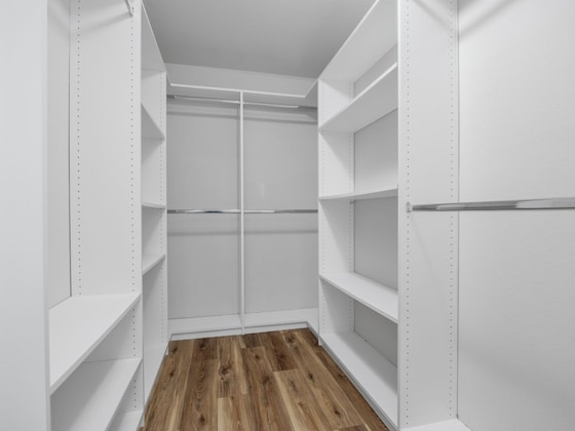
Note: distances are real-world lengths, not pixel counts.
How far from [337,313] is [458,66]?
1751 mm

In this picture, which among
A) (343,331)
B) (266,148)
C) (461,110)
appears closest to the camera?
(461,110)

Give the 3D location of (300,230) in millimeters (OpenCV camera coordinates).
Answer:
(123, 144, 2703)

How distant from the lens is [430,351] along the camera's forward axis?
3.93ft

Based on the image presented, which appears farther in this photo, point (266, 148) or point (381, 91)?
point (266, 148)

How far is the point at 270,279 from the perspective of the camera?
264 cm

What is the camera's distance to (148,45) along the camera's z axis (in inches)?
63.3

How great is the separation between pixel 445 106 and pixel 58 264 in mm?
1781

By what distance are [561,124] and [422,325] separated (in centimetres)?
87

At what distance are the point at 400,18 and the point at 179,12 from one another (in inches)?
56.2

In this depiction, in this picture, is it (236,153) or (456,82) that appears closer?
(456,82)

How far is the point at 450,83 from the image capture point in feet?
4.05

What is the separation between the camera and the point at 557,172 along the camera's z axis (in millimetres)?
894

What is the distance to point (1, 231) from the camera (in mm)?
630

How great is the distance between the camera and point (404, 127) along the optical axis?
3.87 feet

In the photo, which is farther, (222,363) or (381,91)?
(222,363)

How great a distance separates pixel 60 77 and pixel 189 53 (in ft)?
4.45

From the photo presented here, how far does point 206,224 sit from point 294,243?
830 mm

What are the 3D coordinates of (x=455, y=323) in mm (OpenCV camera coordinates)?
(744, 480, 1236)

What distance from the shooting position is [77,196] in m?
1.24

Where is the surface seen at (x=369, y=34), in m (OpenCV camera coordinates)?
(0.45, -1.00, 1.54)

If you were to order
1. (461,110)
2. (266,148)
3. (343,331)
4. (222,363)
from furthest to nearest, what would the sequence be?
1. (266,148)
2. (343,331)
3. (222,363)
4. (461,110)

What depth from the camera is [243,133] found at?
259 cm
